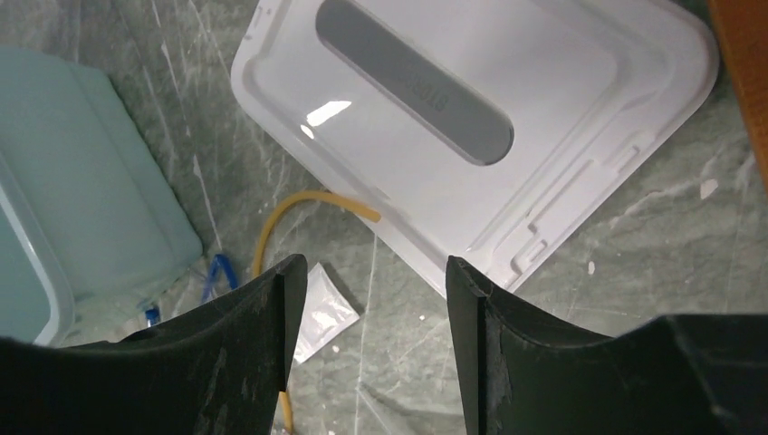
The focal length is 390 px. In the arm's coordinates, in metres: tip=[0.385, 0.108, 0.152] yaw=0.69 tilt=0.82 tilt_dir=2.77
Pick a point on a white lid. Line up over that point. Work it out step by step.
White lid: pixel (388, 85)
Spot straight below the gripper: (473, 212)
Offset right in the image ≈ -0.061 m
Offset up in the image ≈ 0.084 m
Image right, in the arm's axes = (cos(yaw), sin(yaw)) = (cos(0.69), sin(0.69)) = (0.771, 0.637)
Image up, in the arm's axes = (-sin(yaw), cos(yaw)) = (-0.637, 0.771)
Move = offset right × image right + offset up × image up = -0.061 × (0.771, 0.637) + 0.084 × (-0.637, 0.771) = (-0.101, 0.026) m
New position = tip + move = (0.385, 0.108) + (-0.101, 0.026) = (0.284, 0.134) m
Distance to move = √((-0.101)² + 0.026²) = 0.104 m
Lined up before the move (within 0.02 m)? 0.104 ≥ 0.02, so no
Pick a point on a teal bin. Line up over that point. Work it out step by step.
Teal bin: pixel (100, 242)
Spot straight below the gripper: (473, 212)
Offset right in the image ≈ -0.285 m
Offset up in the image ≈ -0.034 m
Image right, in the arm's axes = (cos(yaw), sin(yaw)) = (cos(0.69), sin(0.69)) = (0.771, 0.637)
Image up, in the arm's axes = (-sin(yaw), cos(yaw)) = (-0.637, 0.771)
Move = offset right × image right + offset up × image up = -0.285 × (0.771, 0.637) + (-0.034) × (-0.637, 0.771) = (-0.198, -0.208) m
New position = tip + move = (0.385, 0.108) + (-0.198, -0.208) = (0.187, -0.100) m
Distance to move = √((-0.198)² + (-0.208)²) = 0.287 m
Lined up before the move (within 0.02 m)? 0.287 ≥ 0.02, so no
